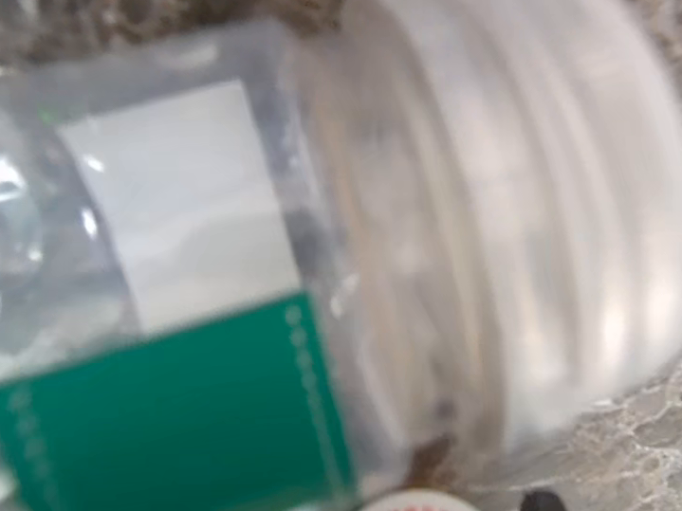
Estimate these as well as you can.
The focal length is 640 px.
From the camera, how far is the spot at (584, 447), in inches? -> 6.4 inches
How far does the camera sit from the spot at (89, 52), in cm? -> 7.3 centimetres
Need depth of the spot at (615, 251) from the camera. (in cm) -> 4.4 centimetres
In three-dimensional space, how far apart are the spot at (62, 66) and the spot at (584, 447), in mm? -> 145 millimetres
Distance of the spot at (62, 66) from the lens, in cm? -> 7.3 centimetres
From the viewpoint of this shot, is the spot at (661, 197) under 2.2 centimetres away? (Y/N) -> N
